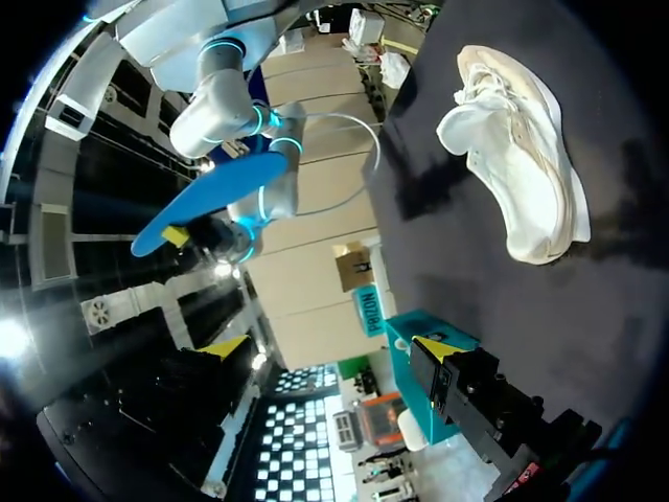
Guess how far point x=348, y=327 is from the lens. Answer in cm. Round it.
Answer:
260 cm
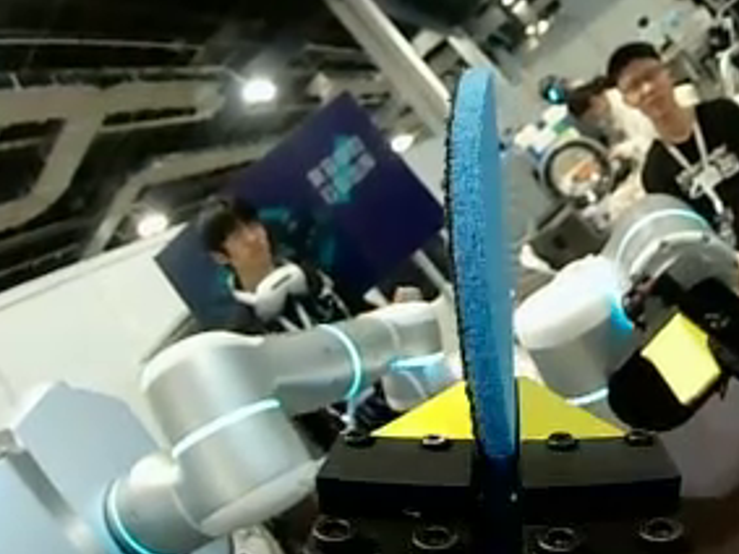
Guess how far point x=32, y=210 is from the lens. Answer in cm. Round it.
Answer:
553 cm
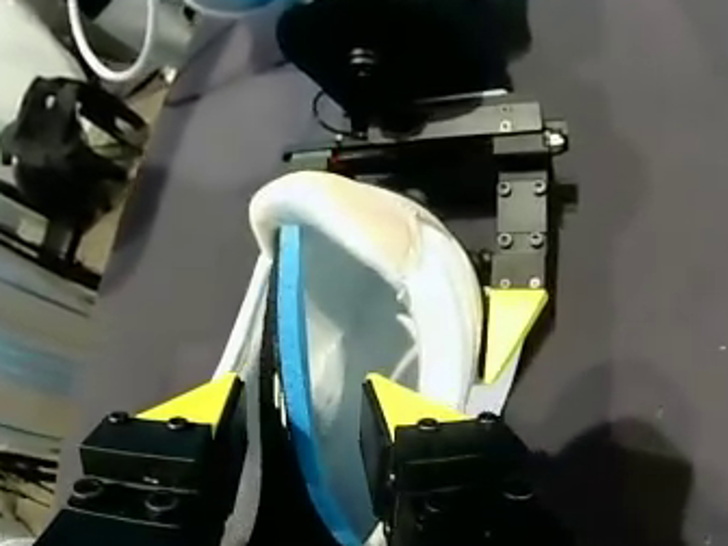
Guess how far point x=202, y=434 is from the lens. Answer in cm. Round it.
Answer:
9 cm
